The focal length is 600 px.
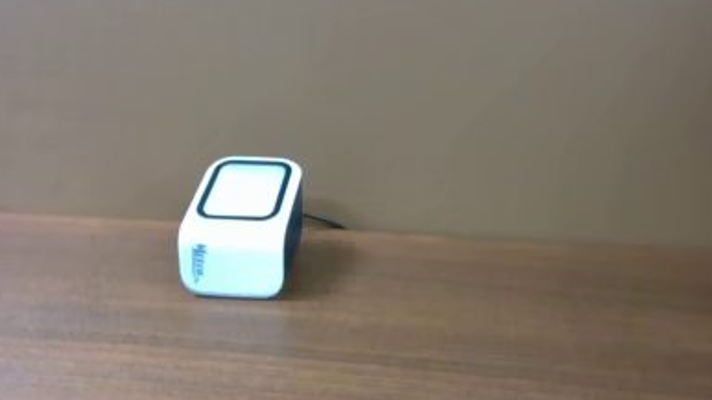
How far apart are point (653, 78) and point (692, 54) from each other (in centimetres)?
3.7

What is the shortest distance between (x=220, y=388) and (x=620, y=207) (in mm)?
420

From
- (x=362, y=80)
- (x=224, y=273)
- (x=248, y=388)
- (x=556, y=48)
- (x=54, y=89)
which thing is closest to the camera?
(x=248, y=388)

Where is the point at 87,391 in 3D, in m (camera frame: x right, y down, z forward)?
(-0.176, 0.127, 0.400)

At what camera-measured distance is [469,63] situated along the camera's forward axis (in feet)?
1.84

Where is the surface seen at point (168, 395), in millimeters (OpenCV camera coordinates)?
(-122, 129, 394)

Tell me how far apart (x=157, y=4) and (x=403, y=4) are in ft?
0.76

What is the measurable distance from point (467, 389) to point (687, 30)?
1.234 ft

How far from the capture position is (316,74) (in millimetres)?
590

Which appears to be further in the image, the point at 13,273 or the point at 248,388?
the point at 13,273

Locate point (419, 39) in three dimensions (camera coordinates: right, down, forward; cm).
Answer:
(6.0, -14.7, 56.1)

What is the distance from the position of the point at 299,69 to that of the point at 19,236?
336 millimetres

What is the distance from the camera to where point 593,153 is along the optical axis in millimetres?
570

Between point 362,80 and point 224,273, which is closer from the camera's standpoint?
point 224,273

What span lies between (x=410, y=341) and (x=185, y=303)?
19.3 centimetres

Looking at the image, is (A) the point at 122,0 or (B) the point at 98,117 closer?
(A) the point at 122,0

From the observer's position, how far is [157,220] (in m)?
0.68

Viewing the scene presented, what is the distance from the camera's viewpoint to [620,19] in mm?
524

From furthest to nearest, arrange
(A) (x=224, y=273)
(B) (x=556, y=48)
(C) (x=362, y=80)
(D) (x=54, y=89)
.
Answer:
(D) (x=54, y=89) > (C) (x=362, y=80) > (B) (x=556, y=48) > (A) (x=224, y=273)

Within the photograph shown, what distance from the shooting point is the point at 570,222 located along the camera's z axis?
599 millimetres

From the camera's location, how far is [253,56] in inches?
23.36

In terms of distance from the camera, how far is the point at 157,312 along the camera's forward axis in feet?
1.62

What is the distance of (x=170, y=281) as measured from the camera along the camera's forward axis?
541 millimetres
